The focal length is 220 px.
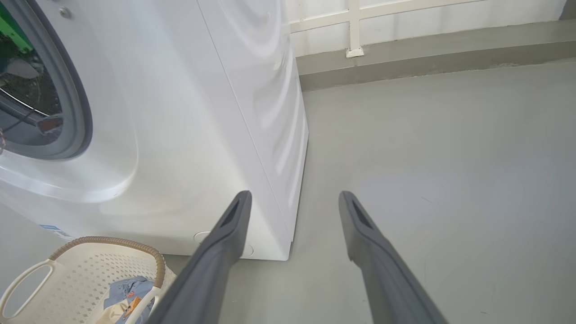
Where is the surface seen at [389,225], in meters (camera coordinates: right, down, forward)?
(0.195, 0.125, 0.421)

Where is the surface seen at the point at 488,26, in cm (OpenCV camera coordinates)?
(77.7, -52.4, 81.5)

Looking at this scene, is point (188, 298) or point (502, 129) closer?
point (188, 298)

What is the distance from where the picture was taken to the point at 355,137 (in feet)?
2.08

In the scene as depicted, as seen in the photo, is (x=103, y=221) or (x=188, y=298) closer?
(x=188, y=298)

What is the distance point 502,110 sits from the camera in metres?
0.57

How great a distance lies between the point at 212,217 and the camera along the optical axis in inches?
12.47

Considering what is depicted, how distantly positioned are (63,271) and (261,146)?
465 mm

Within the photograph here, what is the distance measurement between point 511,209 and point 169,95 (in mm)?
565

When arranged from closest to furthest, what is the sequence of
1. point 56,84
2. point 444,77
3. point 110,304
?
point 56,84, point 110,304, point 444,77

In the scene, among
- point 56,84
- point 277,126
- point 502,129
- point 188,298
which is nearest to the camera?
point 188,298

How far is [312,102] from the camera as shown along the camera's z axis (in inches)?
33.27

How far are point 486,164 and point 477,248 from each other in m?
0.21

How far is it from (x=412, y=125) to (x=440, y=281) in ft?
1.37

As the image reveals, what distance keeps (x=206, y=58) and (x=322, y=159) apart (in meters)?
0.45

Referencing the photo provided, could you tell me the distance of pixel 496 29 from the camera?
0.80m

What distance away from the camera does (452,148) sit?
0.52 meters

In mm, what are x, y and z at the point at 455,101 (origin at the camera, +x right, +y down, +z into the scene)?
(504, -181, 652)

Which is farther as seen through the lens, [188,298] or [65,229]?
[65,229]

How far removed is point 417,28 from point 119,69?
3.439ft

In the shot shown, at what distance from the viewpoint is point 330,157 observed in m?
0.60

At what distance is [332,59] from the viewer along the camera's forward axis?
89.8 centimetres

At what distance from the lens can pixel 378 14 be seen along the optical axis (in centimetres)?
76.6
